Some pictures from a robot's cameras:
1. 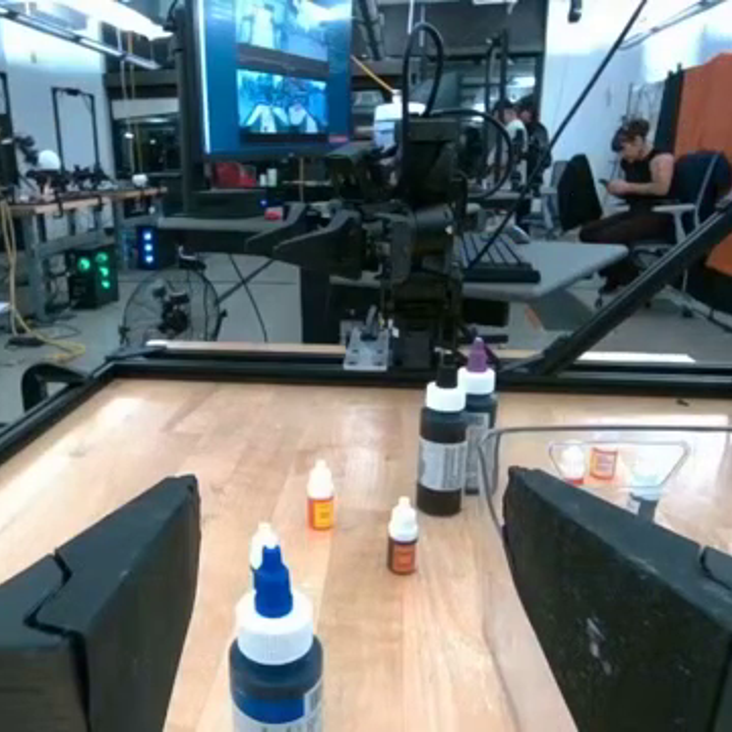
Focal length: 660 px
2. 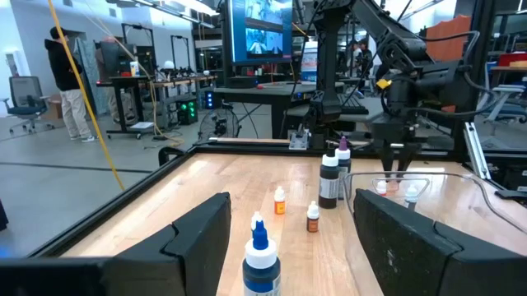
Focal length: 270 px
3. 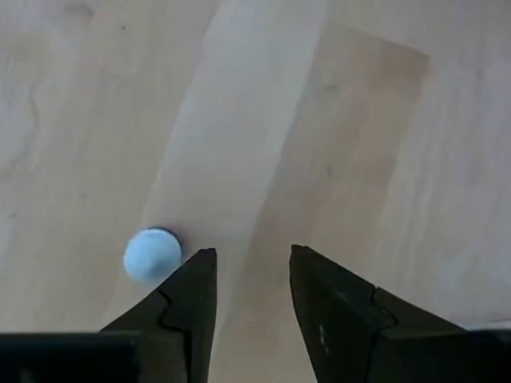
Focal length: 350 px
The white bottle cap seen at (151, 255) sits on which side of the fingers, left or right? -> left
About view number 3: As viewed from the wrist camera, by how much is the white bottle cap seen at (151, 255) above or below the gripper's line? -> down: 0.4 inches
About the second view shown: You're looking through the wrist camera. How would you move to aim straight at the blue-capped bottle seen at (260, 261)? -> left: 0.6 inches; down: 4.4 inches
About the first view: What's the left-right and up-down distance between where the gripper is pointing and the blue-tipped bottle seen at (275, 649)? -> left: 0.6 inches; down: 4.4 inches
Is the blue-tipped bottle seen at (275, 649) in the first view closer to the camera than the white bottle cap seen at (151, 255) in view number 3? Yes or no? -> no
